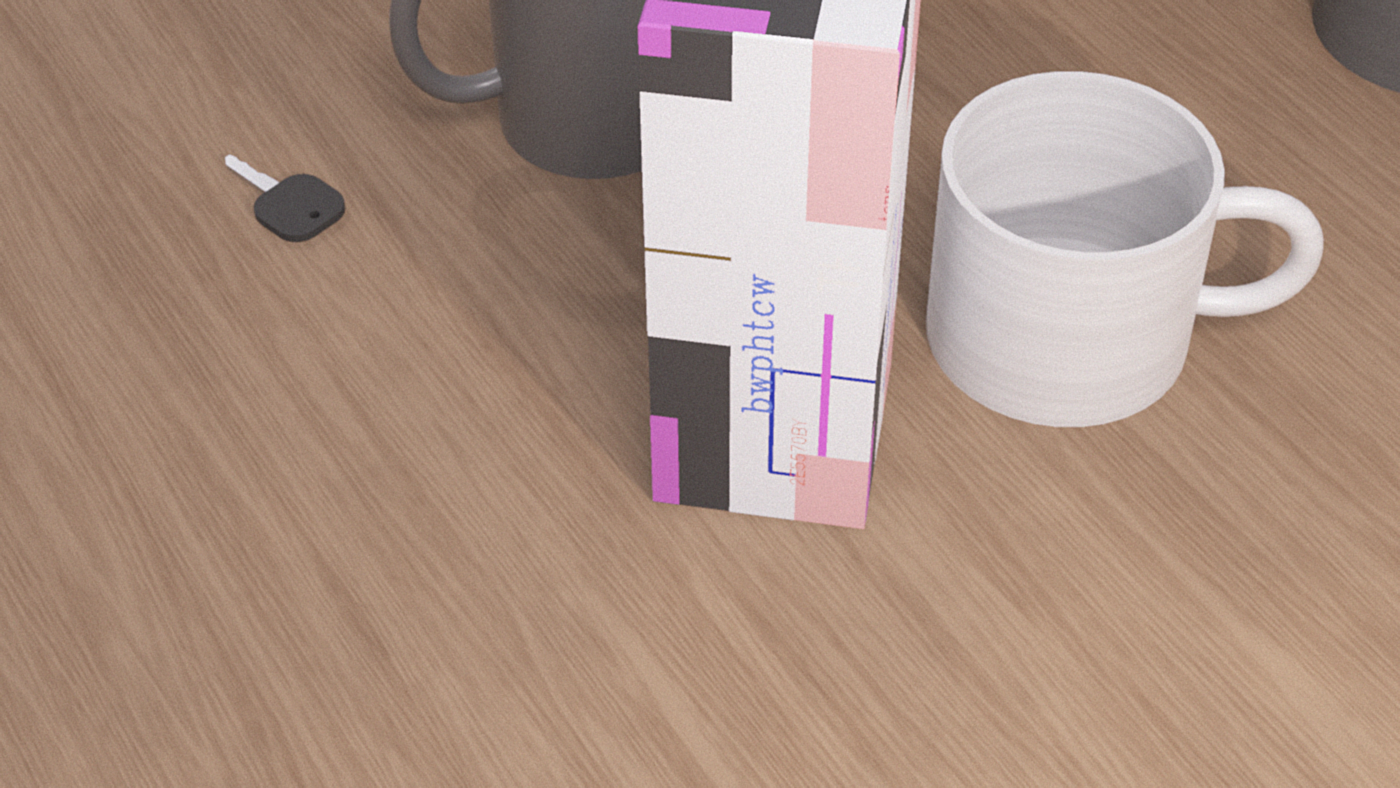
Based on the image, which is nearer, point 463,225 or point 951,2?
point 463,225

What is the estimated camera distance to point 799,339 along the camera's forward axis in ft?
2.20

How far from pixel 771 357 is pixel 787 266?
0.04m

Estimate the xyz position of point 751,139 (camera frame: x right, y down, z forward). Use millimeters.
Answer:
(14, -68, 618)

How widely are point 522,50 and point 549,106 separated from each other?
23 mm

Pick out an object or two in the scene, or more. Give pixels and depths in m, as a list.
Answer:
- box (772, 246): 0.646 m

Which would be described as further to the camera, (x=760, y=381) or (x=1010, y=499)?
(x=1010, y=499)

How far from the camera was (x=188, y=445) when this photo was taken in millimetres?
755

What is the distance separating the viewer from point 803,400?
2.263 feet

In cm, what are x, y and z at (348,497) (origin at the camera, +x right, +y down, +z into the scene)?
(-11.2, 3.3, 74.0)

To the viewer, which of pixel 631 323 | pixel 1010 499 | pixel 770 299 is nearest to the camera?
pixel 770 299

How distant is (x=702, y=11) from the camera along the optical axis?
1.965 feet

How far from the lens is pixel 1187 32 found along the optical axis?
0.90 metres

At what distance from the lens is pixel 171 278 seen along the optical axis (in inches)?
31.78

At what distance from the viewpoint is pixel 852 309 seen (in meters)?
0.66

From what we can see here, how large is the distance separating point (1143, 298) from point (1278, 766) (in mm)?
149

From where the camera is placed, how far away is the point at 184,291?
0.80 meters

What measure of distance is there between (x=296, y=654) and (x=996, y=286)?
0.797 feet
